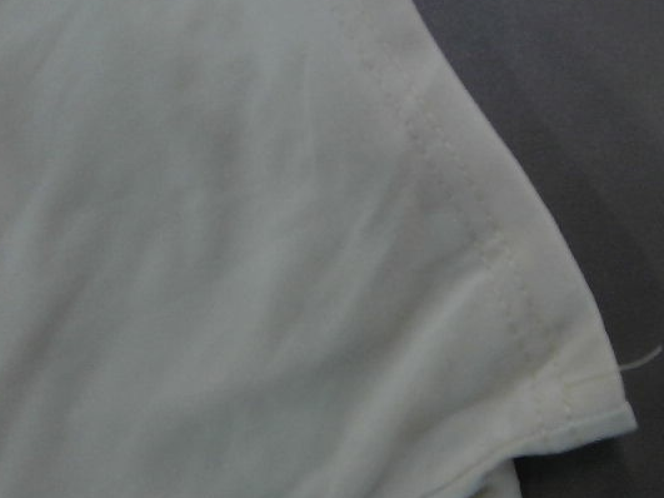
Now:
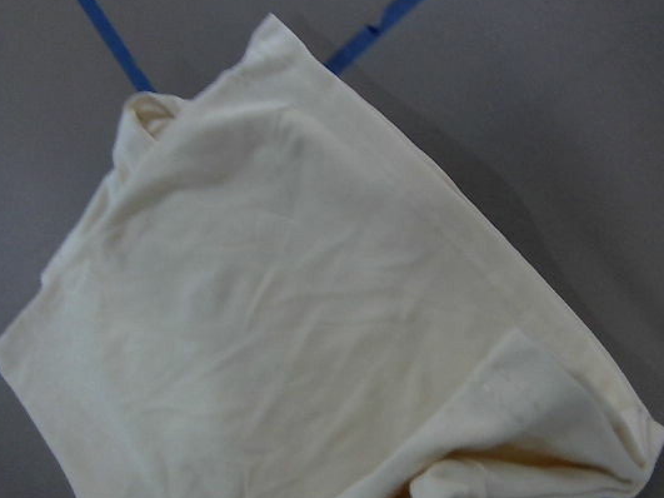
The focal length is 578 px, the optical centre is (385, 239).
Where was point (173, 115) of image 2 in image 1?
out of view
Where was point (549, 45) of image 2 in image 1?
out of view
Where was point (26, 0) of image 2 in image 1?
out of view
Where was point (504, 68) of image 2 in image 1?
out of view
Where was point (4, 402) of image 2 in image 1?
out of view
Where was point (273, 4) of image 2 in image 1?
out of view
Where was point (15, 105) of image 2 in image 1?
out of view
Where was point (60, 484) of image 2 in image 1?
out of view
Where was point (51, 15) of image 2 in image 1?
out of view
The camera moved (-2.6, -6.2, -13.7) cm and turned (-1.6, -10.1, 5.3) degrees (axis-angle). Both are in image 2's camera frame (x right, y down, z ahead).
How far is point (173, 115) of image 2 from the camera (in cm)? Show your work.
Match in image 1: out of view, so can't triangulate
Depth by eye ≈ 32.9 cm
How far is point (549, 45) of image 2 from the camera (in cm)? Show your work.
Match in image 1: out of view, so can't triangulate
Depth by eye ≈ 27.2 cm
